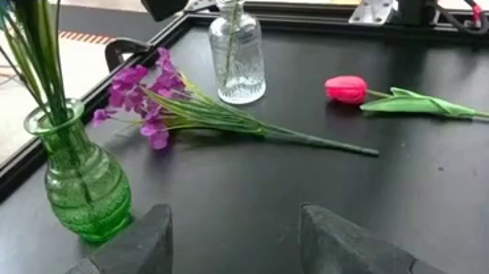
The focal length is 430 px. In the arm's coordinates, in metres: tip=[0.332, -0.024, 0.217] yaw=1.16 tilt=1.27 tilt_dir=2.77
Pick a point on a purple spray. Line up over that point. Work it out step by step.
Purple spray: pixel (157, 92)
Going straight down, the gripper lands: below the picture
Error right in the picture ≈ -0.088 m
Error up in the picture ≈ 0.396 m
Picture right, in the arm's axes = (cos(yaw), sin(yaw)) = (cos(1.16), sin(1.16)) = (0.399, 0.917)
Picture up, in the arm's axes = (-sin(yaw), cos(yaw)) = (-0.917, 0.399)
Move = error right · picture right + error up · picture up = -0.088 · (0.399, 0.917) + 0.396 · (-0.917, 0.399) = (-0.398, 0.077) m
Goal = tip + move = (0.332, -0.024) + (-0.398, 0.077) = (-0.066, 0.053) m
Distance to move = √((-0.398)² + 0.077²) = 0.405 m
Lined up already (within 0.02 m)? 0.405 ≥ 0.02, so no
